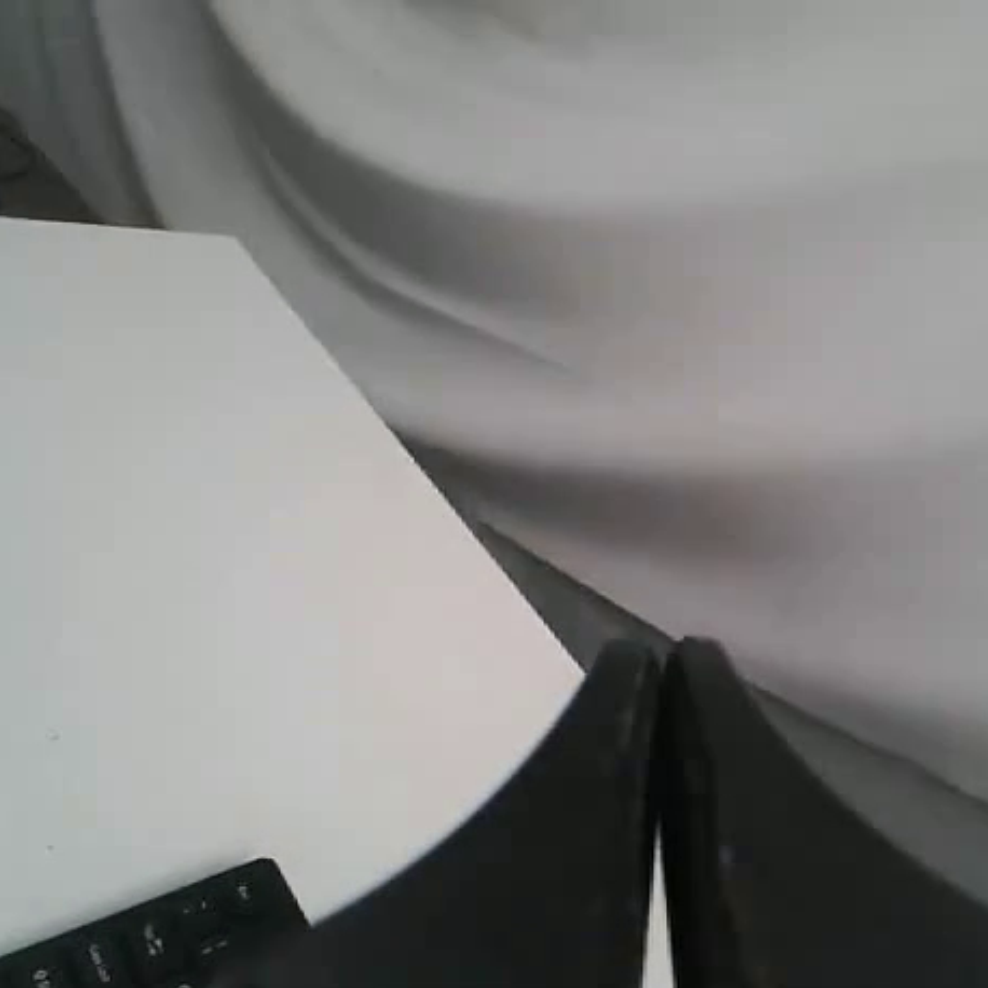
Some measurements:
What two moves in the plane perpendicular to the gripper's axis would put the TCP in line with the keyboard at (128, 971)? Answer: left: 193 millimetres, down: 241 millimetres
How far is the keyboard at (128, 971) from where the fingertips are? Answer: around 375 millimetres
